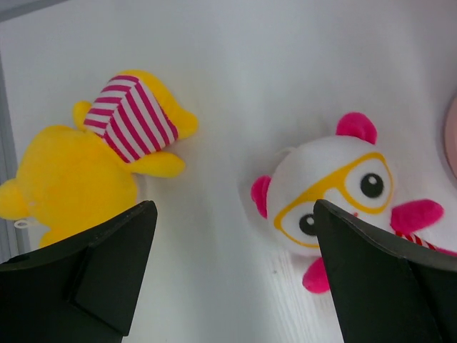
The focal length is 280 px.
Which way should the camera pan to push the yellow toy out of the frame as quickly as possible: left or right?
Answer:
Right
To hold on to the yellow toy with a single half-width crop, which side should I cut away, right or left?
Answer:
Right
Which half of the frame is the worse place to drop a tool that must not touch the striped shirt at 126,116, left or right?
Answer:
Left
